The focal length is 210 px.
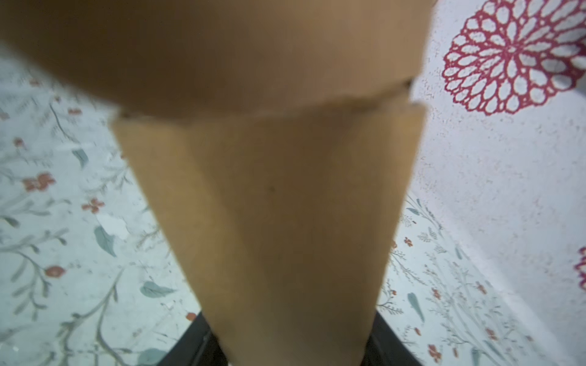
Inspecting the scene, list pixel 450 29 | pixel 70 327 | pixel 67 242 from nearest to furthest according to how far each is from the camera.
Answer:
pixel 70 327, pixel 67 242, pixel 450 29

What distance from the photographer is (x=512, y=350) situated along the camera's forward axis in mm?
288

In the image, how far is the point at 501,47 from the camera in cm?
37.6

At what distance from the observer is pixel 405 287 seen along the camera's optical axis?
27.9 cm

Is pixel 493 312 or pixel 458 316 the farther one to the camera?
pixel 493 312

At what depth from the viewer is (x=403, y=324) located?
0.241 m

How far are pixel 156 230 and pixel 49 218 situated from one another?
7.6 cm

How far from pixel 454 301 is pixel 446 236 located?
0.139 m

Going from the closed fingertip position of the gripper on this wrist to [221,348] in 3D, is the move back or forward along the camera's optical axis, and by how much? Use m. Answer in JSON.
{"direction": "back", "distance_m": 0.029}

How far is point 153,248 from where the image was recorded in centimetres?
18.4

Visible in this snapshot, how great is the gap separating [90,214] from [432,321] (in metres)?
0.394

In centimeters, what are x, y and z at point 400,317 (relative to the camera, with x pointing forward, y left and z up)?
(24.7, -13.3, -15.6)

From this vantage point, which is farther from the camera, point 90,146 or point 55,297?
point 90,146

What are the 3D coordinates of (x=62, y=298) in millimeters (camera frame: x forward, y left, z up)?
(142, 159, -78)

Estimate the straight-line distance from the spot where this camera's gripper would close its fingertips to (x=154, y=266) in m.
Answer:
0.144

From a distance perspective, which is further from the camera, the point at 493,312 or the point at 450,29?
the point at 450,29

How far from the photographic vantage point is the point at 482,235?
409mm

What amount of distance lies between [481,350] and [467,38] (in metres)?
0.510

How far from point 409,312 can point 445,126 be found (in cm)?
38.2

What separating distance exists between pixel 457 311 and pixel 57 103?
1.863 feet

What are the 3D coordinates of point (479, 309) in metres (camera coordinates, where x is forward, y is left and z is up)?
(0.313, -0.289, -0.187)

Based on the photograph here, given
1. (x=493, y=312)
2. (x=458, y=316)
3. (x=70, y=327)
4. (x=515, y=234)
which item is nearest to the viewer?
(x=70, y=327)

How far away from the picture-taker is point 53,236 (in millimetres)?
161

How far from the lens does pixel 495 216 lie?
0.394 m

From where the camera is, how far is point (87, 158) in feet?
0.685

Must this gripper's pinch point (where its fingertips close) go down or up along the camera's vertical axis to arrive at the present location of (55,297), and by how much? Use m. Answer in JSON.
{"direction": "down", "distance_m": 0.026}

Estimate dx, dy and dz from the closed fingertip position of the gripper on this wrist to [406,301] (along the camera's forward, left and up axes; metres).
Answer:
(0.169, -0.148, -0.097)
